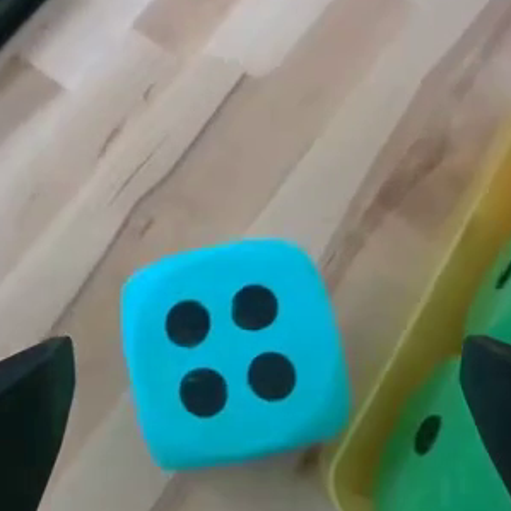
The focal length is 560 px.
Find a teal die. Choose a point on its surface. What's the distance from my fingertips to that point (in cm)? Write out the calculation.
Where the fingertips would meet: at (271, 357), depth ≈ 11.0 cm
Teal die: at (233, 340), depth ≈ 20.4 cm
Forward = object depth - fingertip depth = 20.4 - 11.0 = 9.4 cm
Right of the fingertips ≈ -0.5 cm
Down from the fingertips ≈ 1.1 cm
Total distance = sqrt(forward^2 + right^2 + down^2) = sqrt(9.4^2 + (-0.5)^2 + 1.1^2) = 9.5 cm
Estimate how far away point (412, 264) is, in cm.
29.0
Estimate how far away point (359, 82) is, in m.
0.316
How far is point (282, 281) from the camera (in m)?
0.208
